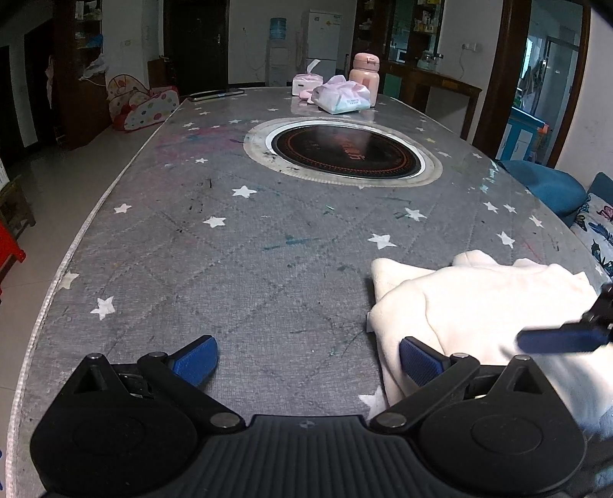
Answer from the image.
depth to point (506, 214): 0.320 m.
the white garment near (479, 306) vs point (176, 178) closest: The white garment near (479, 306).
point (266, 159) observed depth: 0.361 m.
point (181, 335) or point (445, 57) in front: Point (181, 335).
point (439, 316) z-depth: 0.166 m.
